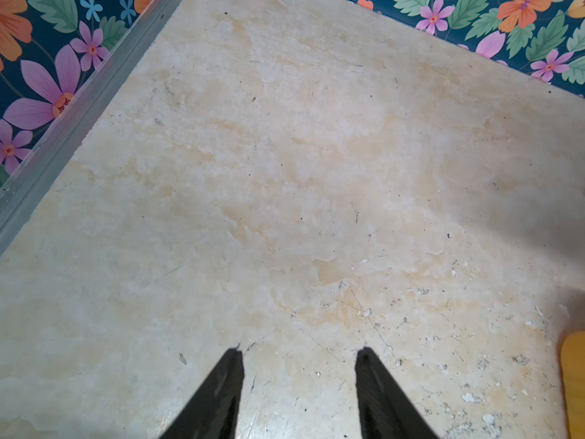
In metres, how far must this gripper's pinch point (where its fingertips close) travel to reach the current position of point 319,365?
0.18

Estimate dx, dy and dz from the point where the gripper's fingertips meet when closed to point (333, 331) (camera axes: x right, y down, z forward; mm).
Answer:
(40, 64, 170)

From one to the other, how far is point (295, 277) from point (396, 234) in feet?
0.46

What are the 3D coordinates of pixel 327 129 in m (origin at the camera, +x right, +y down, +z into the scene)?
(0.050, -0.121, 0.350)

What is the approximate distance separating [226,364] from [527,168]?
1.679 feet

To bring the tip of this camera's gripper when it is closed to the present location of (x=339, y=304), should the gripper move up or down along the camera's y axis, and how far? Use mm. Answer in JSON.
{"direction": "down", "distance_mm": 39}

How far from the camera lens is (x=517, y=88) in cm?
43.9

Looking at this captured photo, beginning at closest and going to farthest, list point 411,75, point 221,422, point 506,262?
1. point 221,422
2. point 506,262
3. point 411,75

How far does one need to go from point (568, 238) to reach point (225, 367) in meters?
0.51

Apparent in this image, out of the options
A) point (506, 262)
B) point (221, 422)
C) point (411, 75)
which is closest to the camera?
point (221, 422)

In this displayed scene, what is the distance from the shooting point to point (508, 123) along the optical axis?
40.6 centimetres

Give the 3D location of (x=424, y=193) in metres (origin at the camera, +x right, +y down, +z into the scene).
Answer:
(0.186, -0.034, 0.336)

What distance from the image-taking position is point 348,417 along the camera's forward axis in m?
0.24

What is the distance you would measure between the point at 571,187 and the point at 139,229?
63.1 centimetres

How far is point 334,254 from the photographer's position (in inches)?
11.52

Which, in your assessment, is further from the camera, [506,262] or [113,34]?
[113,34]

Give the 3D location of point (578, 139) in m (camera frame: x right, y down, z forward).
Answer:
(0.517, -0.134, 0.417)

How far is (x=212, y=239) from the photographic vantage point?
11.13 inches

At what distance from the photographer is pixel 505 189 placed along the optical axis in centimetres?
35.8

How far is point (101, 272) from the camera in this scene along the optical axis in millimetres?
261

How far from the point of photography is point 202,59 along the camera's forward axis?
1.190 ft

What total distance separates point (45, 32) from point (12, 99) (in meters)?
0.08

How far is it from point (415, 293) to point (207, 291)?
23.9cm

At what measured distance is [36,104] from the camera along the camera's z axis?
0.32 meters

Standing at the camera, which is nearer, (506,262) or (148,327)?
(148,327)

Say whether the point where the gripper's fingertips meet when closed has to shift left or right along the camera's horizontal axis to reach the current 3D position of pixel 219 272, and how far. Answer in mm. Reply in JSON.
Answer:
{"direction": "left", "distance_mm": 84}

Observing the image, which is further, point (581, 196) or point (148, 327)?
point (581, 196)
